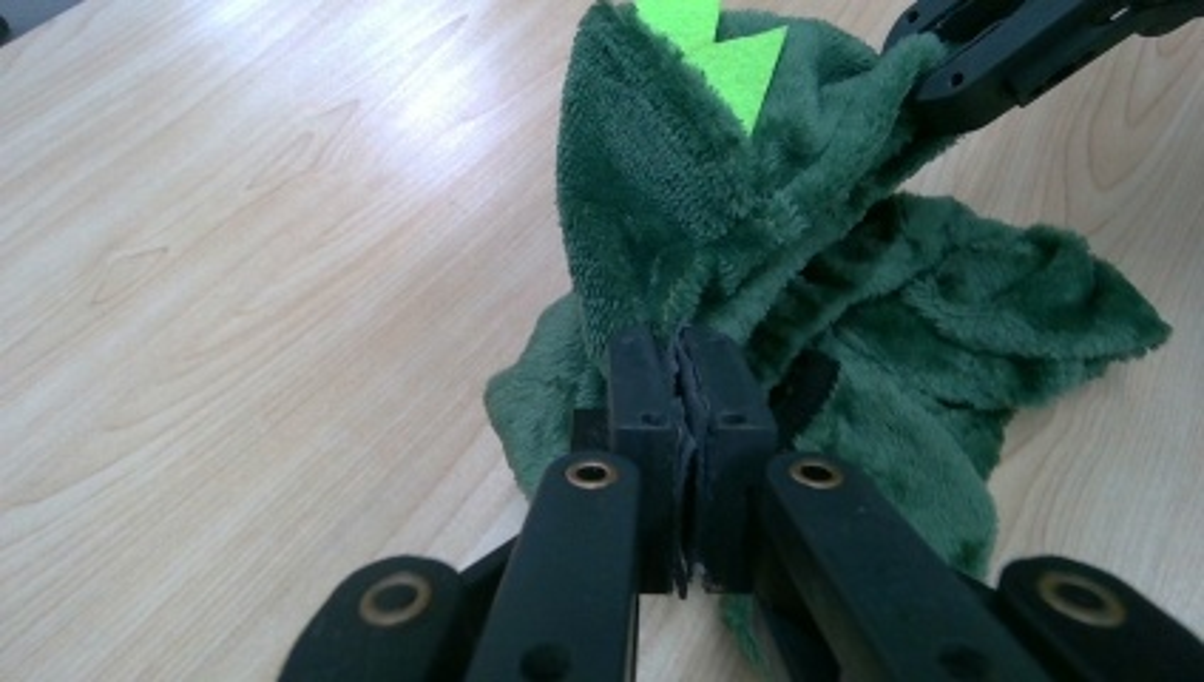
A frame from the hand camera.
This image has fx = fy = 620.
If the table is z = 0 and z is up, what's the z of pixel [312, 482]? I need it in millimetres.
0 mm
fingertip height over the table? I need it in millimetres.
75 mm
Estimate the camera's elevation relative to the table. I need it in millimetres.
178 mm
